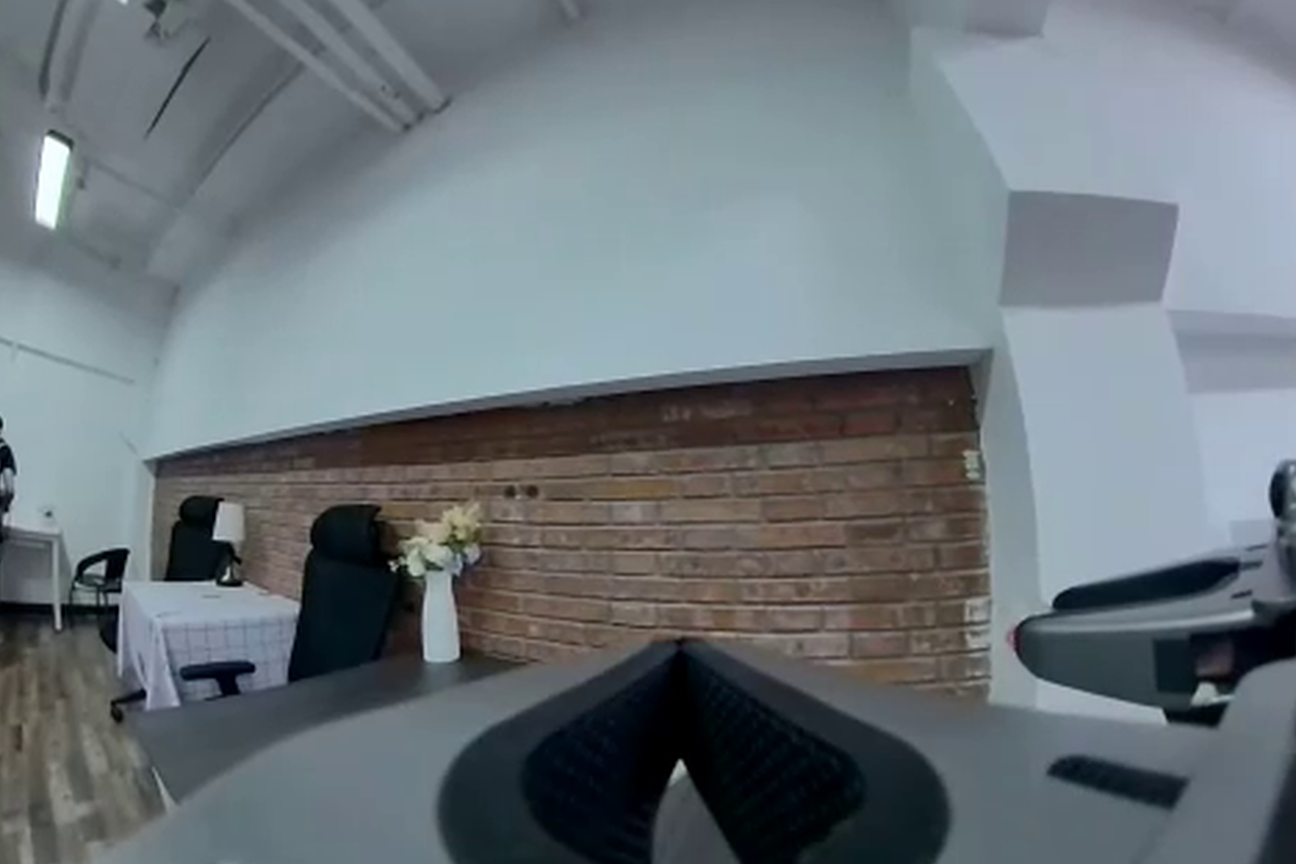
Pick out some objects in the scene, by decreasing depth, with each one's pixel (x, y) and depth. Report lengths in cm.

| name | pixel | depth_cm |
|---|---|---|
| black office chair | [347, 610] | 99.3 |
| white flower bouquet | [450, 544] | 94.0 |
| white vase | [438, 618] | 92.9 |

